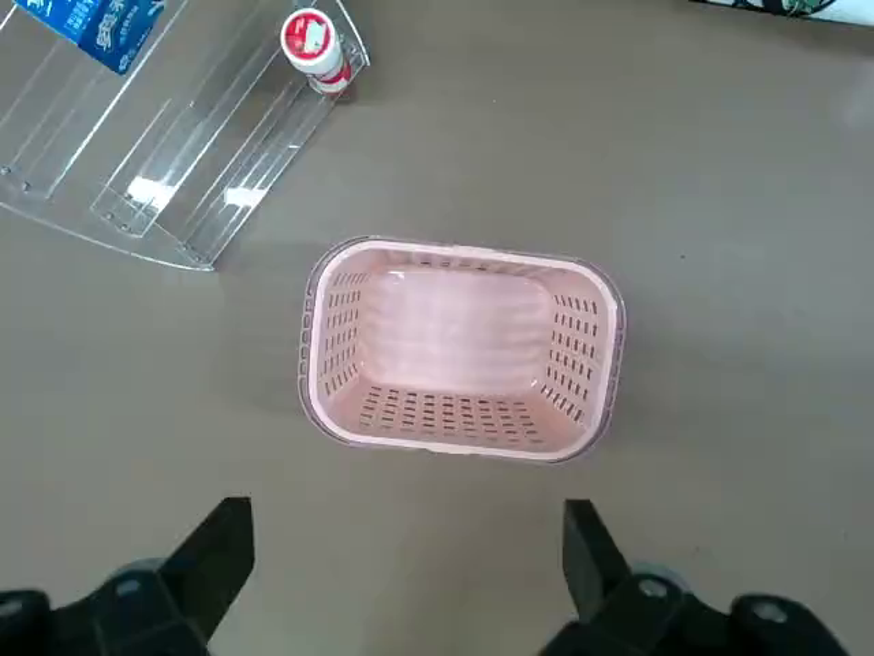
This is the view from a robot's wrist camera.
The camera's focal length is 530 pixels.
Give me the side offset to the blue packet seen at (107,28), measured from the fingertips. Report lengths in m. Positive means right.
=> -0.243
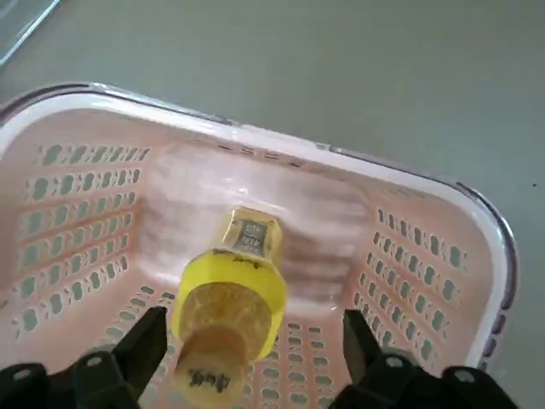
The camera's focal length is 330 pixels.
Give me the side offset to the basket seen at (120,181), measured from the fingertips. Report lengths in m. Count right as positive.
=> -0.128
